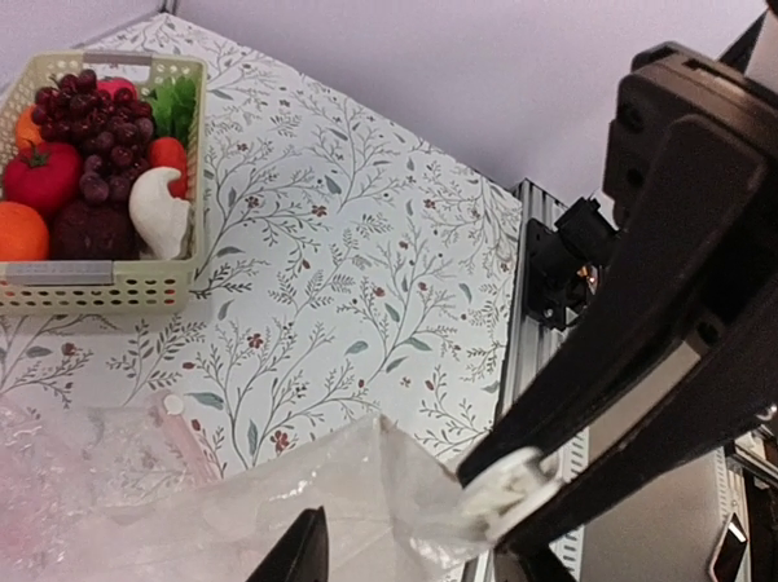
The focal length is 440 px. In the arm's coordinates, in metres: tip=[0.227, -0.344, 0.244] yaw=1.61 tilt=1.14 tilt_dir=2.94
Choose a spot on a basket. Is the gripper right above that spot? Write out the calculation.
Basket: pixel (47, 287)
Where the gripper would land: (411, 527)
Offset right in the picture ~ -0.195 m
Offset up in the picture ~ 0.141 m
Picture right, in the arm's axes = (cos(yaw), sin(yaw)) = (cos(1.61), sin(1.61)) = (-0.039, 0.999)
Picture up, in the arm's axes = (-sin(yaw), cos(yaw)) = (-0.999, -0.039)
Move = offset right * picture right + offset up * picture up = -0.195 * (-0.039, 0.999) + 0.141 * (-0.999, -0.039) = (-0.133, -0.200) m
Goal = tip + move = (0.227, -0.344) + (-0.133, -0.200) = (0.094, -0.544) m
Distance to move = sqrt((-0.133)**2 + (-0.200)**2) = 0.240 m
Lined up (within 0.02 m)? 0.240 >= 0.02, so no
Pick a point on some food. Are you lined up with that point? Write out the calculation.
Food: pixel (33, 232)
Where the gripper would land: (411, 527)
Offset right in the picture ~ -0.224 m
Offset up in the picture ~ 0.174 m
Picture right, in the arm's axes = (cos(yaw), sin(yaw)) = (cos(1.61), sin(1.61)) = (-0.039, 0.999)
Picture up, in the arm's axes = (-sin(yaw), cos(yaw)) = (-0.999, -0.039)
Move = offset right * picture right + offset up * picture up = -0.224 * (-0.039, 0.999) + 0.174 * (-0.999, -0.039) = (-0.165, -0.231) m
Goal = tip + move = (0.227, -0.344) + (-0.165, -0.231) = (0.062, -0.575) m
Distance to move = sqrt((-0.165)**2 + (-0.231)**2) = 0.284 m
Lined up (within 0.02 m)? 0.284 >= 0.02, so no
